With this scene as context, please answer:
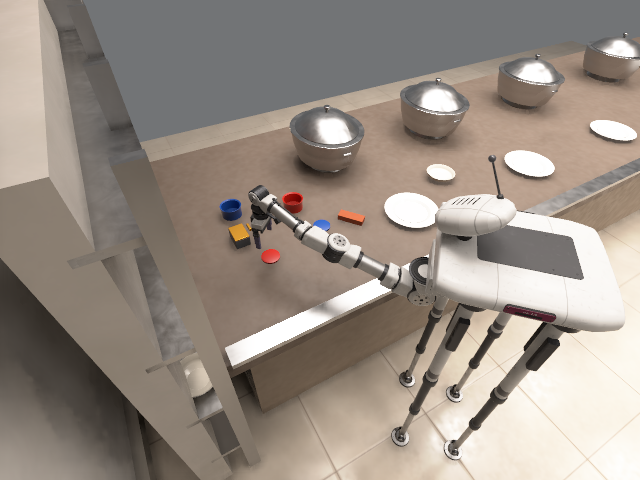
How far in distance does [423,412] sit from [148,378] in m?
1.64

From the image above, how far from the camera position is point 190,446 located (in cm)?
145.1

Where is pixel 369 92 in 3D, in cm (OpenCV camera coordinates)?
(70.3, -209.5, 521.4)

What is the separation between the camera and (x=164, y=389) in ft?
3.67

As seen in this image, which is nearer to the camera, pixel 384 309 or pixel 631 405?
pixel 384 309

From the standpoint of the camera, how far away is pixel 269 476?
188.9 cm

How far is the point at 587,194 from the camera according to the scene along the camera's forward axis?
1.99 metres

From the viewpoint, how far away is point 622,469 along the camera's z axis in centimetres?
192.3

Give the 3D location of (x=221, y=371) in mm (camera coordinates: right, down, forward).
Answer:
(-318, 425, 1185)

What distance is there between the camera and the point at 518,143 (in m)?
2.41

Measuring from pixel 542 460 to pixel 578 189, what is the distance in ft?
4.83

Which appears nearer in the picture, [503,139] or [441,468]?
[441,468]

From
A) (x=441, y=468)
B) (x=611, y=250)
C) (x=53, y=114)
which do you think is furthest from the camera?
(x=611, y=250)

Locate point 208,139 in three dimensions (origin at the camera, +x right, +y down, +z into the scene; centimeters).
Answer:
(-129.5, -116.7, 426.4)

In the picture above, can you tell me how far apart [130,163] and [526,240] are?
1114 mm

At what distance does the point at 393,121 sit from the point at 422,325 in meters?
1.44

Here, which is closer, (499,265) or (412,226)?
(499,265)

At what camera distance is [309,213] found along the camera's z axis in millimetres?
1902

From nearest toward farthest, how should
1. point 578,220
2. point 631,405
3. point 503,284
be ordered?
point 503,284 < point 631,405 < point 578,220

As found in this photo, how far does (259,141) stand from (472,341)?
6.346 ft

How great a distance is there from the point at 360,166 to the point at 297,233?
1002 mm

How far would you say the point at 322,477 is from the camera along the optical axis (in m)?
1.89

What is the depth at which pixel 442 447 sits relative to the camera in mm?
1990
